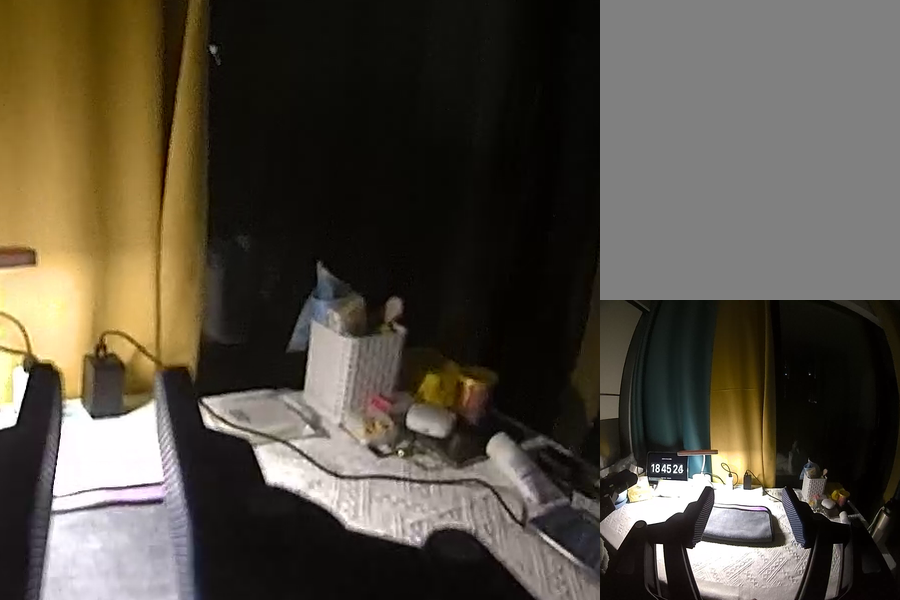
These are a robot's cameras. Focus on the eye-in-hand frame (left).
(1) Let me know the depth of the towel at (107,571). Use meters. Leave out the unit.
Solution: 0.428
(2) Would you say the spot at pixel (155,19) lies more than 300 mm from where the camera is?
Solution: yes
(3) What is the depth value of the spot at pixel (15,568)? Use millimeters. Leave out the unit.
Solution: 68
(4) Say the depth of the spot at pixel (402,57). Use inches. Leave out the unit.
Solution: 34.9
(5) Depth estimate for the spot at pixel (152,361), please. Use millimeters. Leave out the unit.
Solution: 710
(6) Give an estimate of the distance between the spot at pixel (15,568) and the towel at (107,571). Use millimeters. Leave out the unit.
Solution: 414
